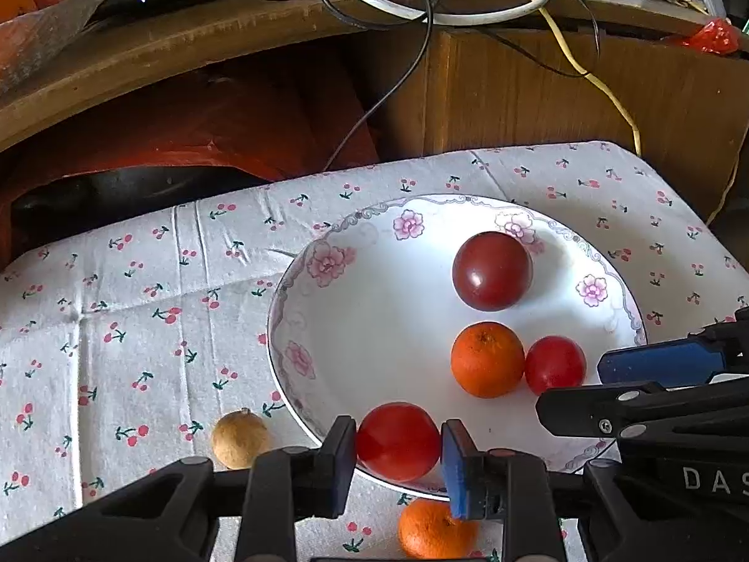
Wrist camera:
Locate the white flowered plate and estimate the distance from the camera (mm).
(371, 325), 241 millimetres
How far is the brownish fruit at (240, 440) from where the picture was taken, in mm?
Close to 183 millimetres.
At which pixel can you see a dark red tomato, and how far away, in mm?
(492, 270), 225 millimetres
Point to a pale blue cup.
I don't see the pale blue cup anywhere in the frame.
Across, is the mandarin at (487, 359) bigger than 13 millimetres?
Yes.
